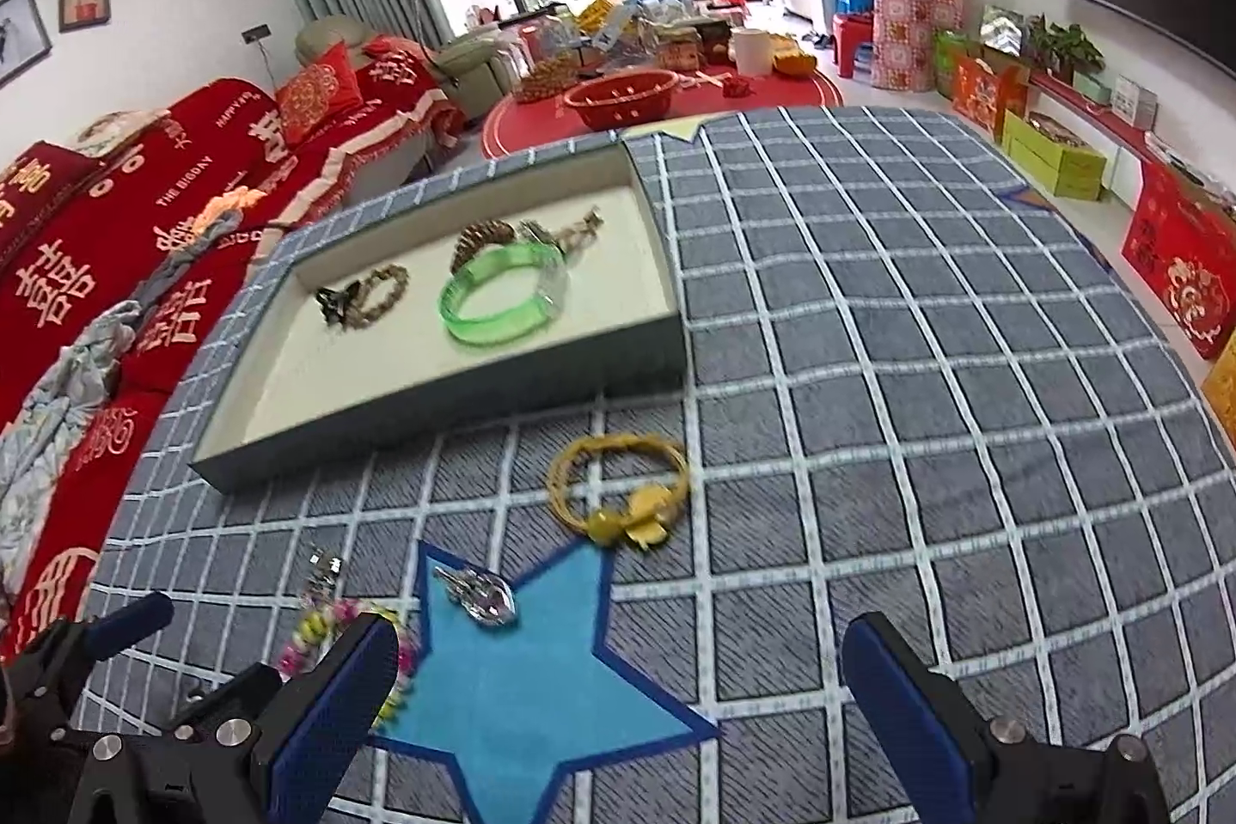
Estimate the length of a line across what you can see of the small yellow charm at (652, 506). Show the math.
Physical span ≈ 2.4 cm
Opposite edges: (649, 547), (655, 484)
Span in pixels = sqrt((655 - 649)^2 + (547 - 484)^2) = 63 px
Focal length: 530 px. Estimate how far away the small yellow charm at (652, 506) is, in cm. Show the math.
Distance from the camera = focal length * physical span / span in pixels = 530 * 2.4 / 63 = 20.2 cm
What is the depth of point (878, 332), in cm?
21.8
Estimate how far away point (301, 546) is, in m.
0.225
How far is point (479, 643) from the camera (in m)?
0.180
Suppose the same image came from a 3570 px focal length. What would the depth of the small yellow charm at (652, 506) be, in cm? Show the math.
Distance from the camera = focal length * physical span / span in pixels = 3570 * 2.4 / 63 = 136.0 cm
